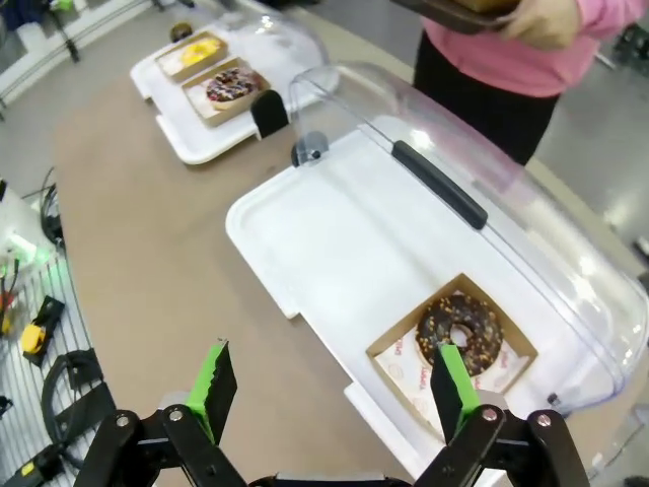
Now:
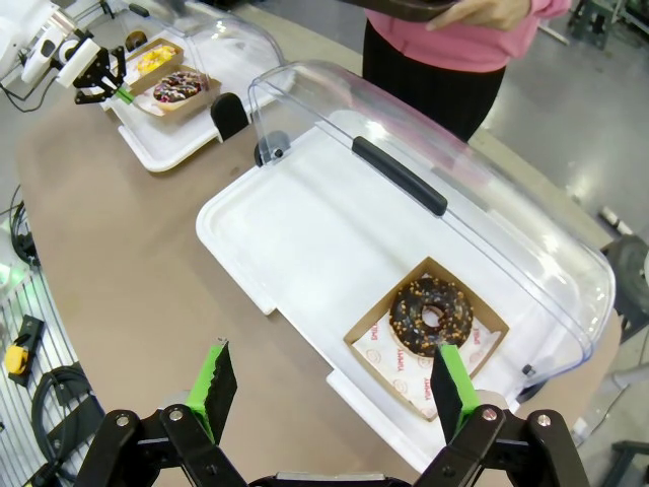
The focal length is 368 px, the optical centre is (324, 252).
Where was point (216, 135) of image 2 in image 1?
[255, 132]
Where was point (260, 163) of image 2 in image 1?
[296, 164]
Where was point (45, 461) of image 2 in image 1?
[50, 442]
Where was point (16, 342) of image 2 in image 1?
[35, 321]
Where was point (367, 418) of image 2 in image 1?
[382, 435]
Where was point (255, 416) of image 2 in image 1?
[266, 421]
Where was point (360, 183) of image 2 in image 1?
[397, 191]
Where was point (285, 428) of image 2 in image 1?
[296, 436]
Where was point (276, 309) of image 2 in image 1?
[299, 314]
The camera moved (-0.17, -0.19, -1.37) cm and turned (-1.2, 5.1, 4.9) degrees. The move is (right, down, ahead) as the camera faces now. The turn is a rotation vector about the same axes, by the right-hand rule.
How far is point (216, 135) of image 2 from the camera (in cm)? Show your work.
Match in image 1: (255, 132)
Lens distortion: too large to triangulate
Estimated depth ~ 55.0 cm
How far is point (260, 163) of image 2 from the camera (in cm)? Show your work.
Match in image 1: (296, 164)
Lens distortion: small
With the camera's turn undone = (296, 164) rotated by (1.2, -5.1, -4.9) degrees = (255, 159)
Shift in x = 255 - 260 = -5 px, too small to triangulate
Estimated depth ~ 49.2 cm
